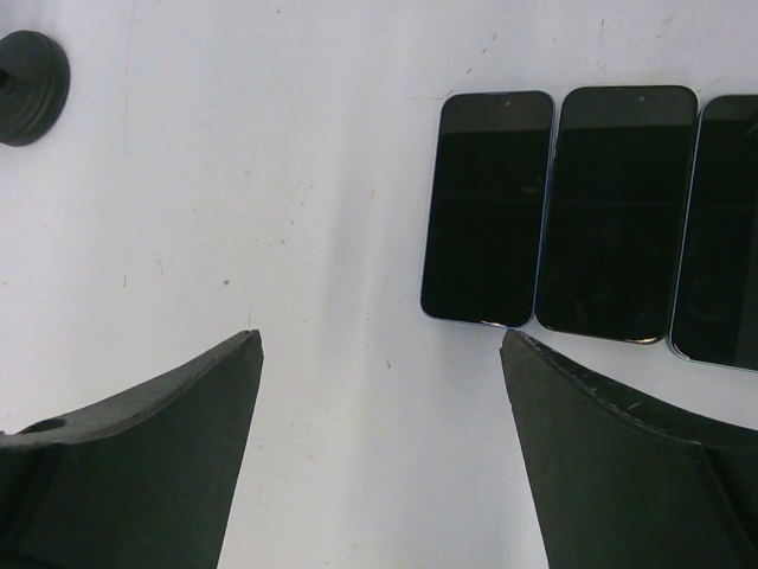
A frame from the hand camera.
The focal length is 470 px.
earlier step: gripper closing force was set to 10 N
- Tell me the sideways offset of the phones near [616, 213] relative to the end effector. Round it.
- 13cm to the right
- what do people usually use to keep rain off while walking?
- An umbrella
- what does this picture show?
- Three dark-screened phones lie side by side on a scuffed white surface, with two black gripper fingers in the foreground.
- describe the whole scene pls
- The view looks down on a white surface with small marks and scratches. Three phones with dark screens sit in a row on the right, the last one cut off by the frame edge. Two black gripper fingers come in from the bottom, and a round black object is partly visible at the upper left.
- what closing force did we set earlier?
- The closing force was set to 10 N.
